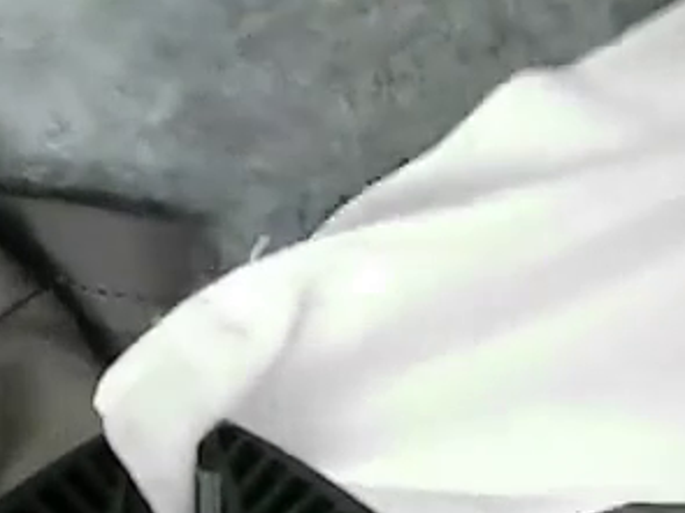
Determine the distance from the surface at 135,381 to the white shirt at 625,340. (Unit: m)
That's roughly 0.067 m.
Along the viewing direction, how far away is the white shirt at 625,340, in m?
I'd say 0.149 m.
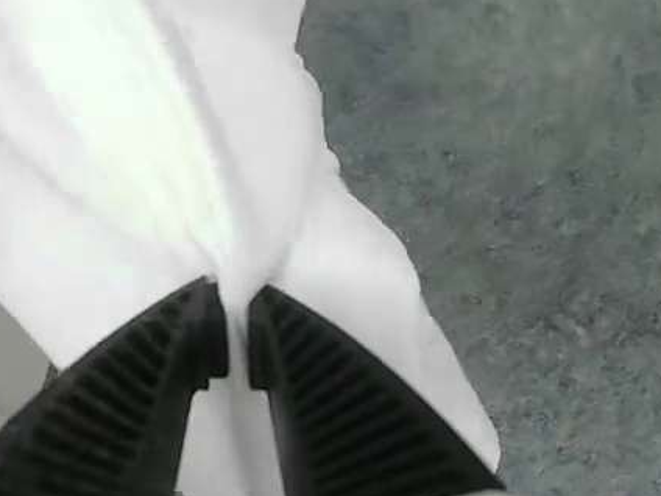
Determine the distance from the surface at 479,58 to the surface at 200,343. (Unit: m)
That's roughly 0.151 m.
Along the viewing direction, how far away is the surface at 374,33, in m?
I'd say 0.216 m.
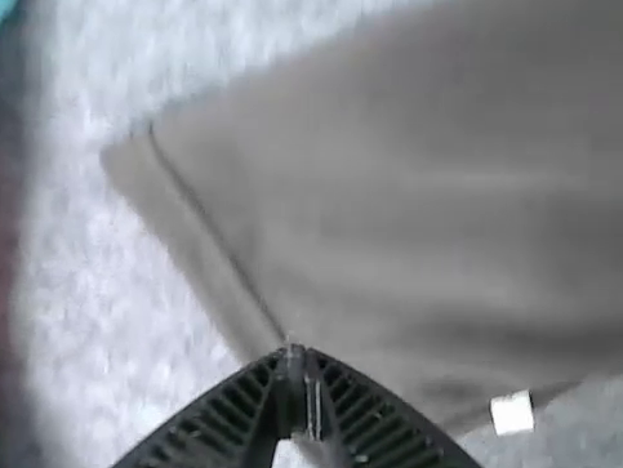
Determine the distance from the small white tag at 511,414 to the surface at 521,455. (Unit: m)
That's roughly 0.022 m.
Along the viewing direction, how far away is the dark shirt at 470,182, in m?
I'd say 0.200 m.
